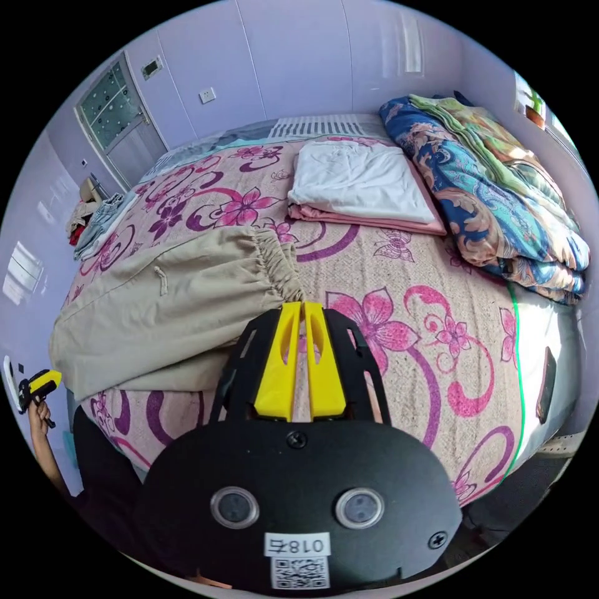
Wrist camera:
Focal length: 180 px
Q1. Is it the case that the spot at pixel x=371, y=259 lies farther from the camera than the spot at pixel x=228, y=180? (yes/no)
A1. No.

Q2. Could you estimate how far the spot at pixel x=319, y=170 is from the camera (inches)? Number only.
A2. 12.0

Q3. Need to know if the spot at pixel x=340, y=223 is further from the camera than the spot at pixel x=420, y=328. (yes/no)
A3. Yes.

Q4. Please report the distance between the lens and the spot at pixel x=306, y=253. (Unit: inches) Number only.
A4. 10.2

